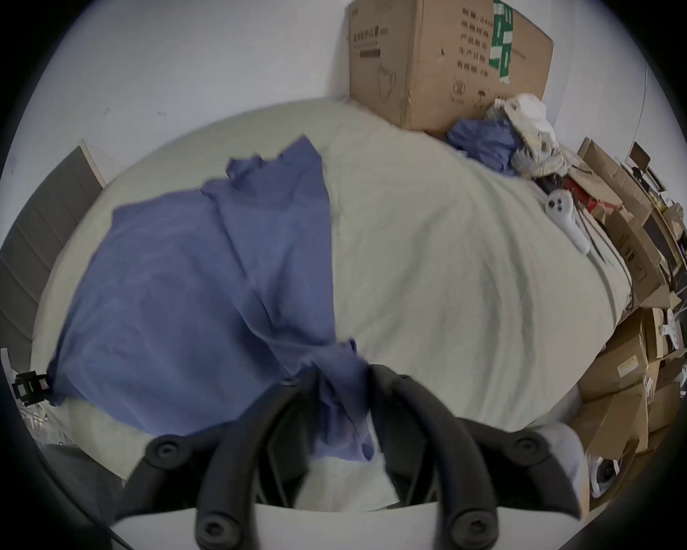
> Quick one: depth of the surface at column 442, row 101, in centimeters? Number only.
38.0
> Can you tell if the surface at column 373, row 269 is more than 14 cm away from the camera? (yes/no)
yes
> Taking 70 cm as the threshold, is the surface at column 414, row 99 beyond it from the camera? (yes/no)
no
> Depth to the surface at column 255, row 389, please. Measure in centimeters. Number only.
17.4
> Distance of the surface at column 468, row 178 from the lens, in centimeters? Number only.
30.4
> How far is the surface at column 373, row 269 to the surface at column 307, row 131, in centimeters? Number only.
42.2
